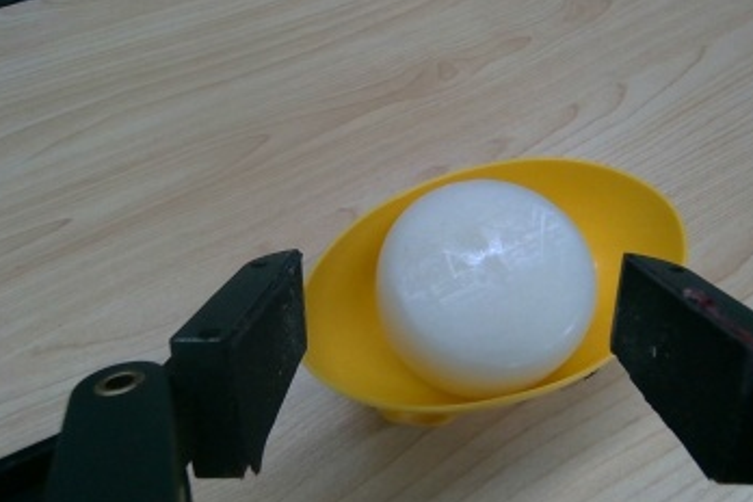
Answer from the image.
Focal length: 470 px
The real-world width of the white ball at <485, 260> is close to 6.2 cm.
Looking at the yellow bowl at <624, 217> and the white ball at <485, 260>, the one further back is the yellow bowl.
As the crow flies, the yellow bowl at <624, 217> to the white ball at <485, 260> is 6.3 cm.
